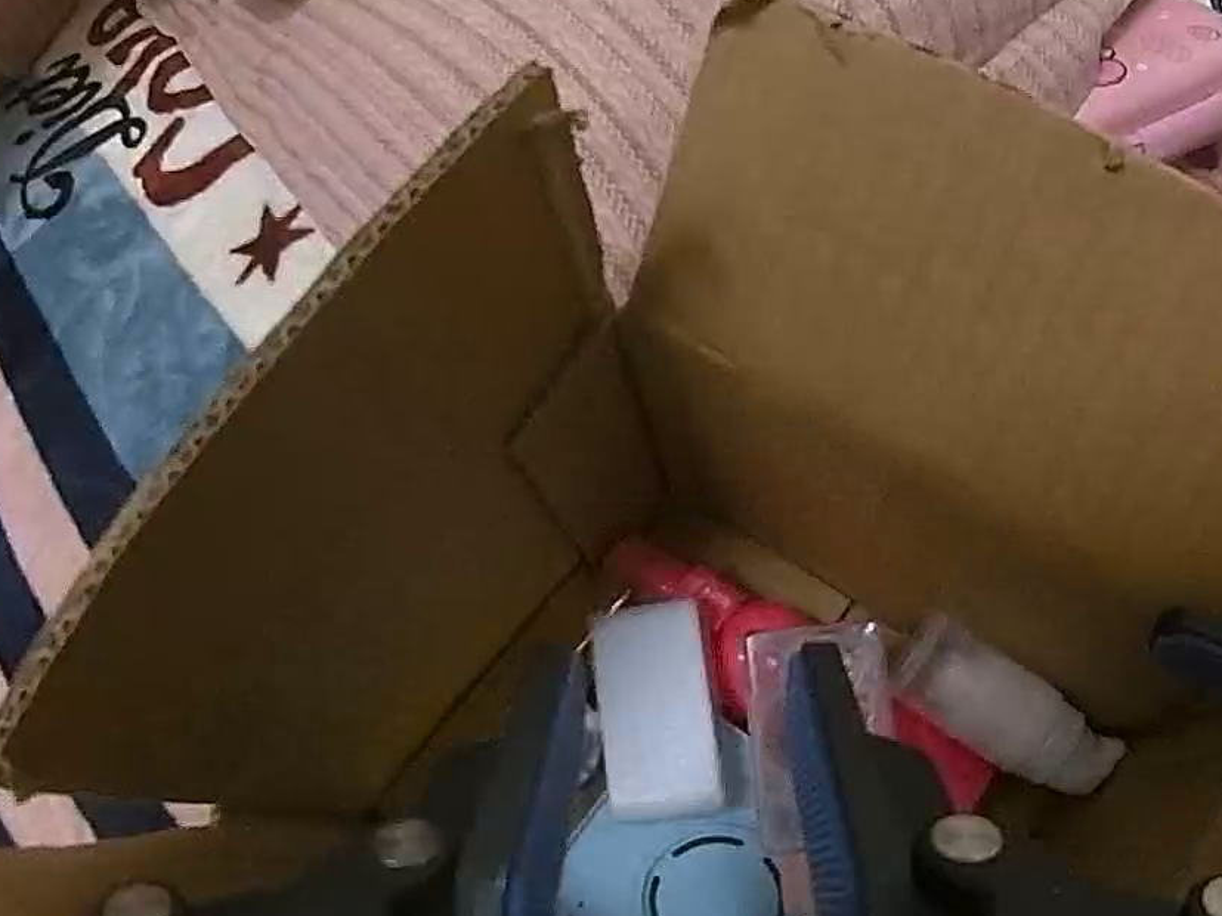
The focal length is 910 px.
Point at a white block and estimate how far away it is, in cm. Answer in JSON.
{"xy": [668, 714], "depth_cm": 20.9}
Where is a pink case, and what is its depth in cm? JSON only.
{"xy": [1176, 70], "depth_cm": 28.9}
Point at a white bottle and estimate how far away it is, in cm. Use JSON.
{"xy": [1012, 705], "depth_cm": 20.1}
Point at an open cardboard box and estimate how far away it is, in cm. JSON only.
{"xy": [984, 337], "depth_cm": 14.7}
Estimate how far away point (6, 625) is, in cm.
26.8
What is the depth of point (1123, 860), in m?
0.153
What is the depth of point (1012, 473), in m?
0.153
